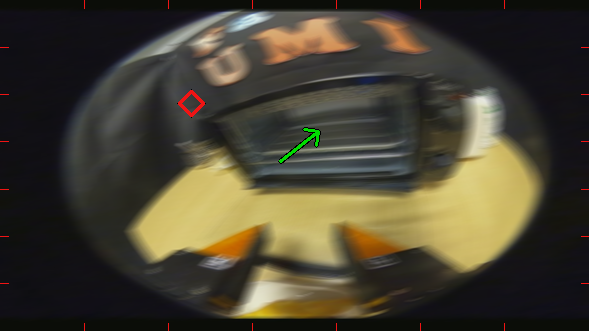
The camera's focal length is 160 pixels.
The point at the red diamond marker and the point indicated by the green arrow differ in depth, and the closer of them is the point indicated by the green arrow.
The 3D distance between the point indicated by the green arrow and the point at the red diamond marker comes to one hundred fourteen centimetres.
